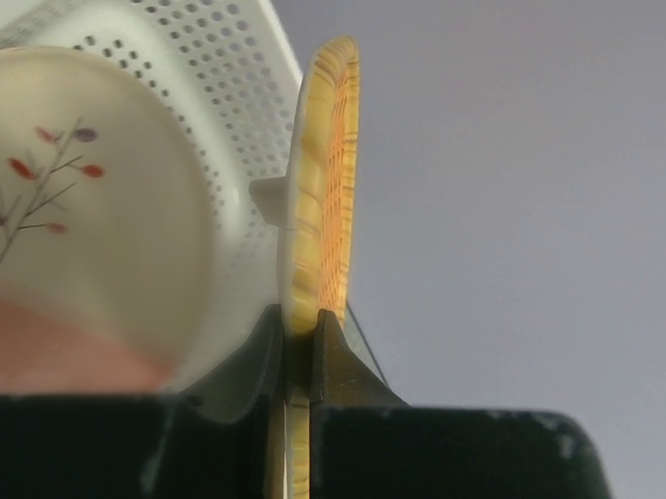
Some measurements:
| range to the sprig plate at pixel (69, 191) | 9.5 inches |
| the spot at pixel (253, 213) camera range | 15.9 inches |
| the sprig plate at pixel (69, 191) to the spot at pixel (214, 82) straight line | 5.9 inches |
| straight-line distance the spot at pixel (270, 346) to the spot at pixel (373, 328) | 23.0 inches |
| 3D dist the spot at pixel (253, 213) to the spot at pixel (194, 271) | 3.5 inches |
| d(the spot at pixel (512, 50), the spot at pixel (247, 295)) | 10.4 inches |
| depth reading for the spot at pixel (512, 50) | 13.1 inches |
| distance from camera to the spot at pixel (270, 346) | 4.1 inches |
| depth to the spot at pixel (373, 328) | 26.7 inches |
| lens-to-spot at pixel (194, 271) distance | 13.3 inches |
